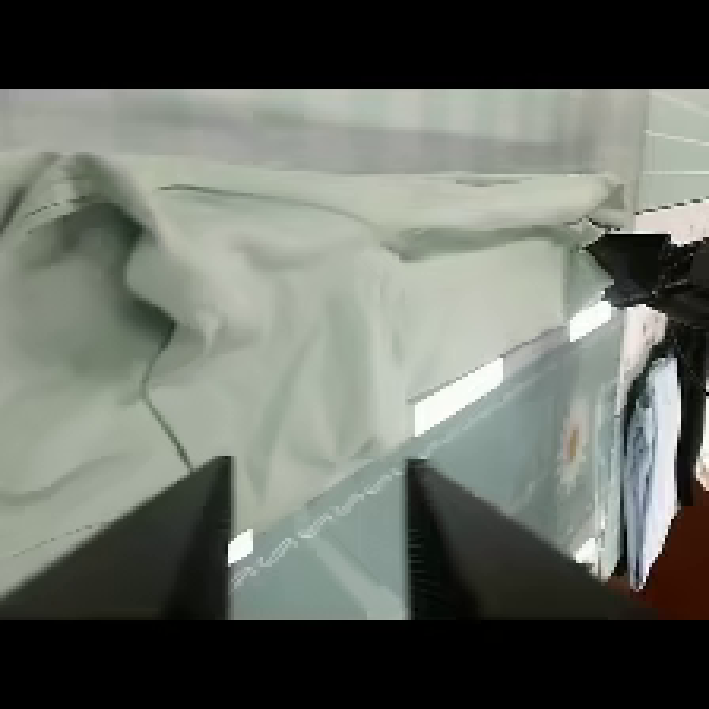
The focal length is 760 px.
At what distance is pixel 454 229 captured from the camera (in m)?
0.517

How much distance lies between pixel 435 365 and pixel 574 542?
0.476 metres

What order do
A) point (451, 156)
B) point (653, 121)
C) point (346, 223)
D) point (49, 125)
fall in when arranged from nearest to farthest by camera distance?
point (49, 125)
point (346, 223)
point (451, 156)
point (653, 121)

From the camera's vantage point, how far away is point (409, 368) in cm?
48.9

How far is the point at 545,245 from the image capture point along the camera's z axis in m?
0.664

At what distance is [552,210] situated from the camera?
2.096 ft

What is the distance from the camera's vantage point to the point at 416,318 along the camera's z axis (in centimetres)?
48.5

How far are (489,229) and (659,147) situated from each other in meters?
0.553

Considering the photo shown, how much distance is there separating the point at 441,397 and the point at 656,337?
71.4 centimetres

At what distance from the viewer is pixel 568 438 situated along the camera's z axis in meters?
0.814

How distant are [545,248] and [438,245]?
7.88 inches

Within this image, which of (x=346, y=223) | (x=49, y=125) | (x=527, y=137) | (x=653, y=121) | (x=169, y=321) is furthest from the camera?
(x=653, y=121)

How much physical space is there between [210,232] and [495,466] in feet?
1.316

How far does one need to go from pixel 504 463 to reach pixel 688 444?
28.64 inches

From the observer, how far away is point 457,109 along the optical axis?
49.3cm

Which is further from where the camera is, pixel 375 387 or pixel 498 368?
pixel 498 368

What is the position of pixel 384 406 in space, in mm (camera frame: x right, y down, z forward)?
(33, 25, 467)

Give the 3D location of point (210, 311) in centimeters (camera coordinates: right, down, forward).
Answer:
(-5.0, -2.3, 32.1)

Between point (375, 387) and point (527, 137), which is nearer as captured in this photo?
point (375, 387)

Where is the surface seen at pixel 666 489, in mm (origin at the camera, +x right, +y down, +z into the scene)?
(523, 191, 1182)

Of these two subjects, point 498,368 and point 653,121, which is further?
point 653,121

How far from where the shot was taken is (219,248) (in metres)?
0.325

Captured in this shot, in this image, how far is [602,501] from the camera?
97.6 centimetres
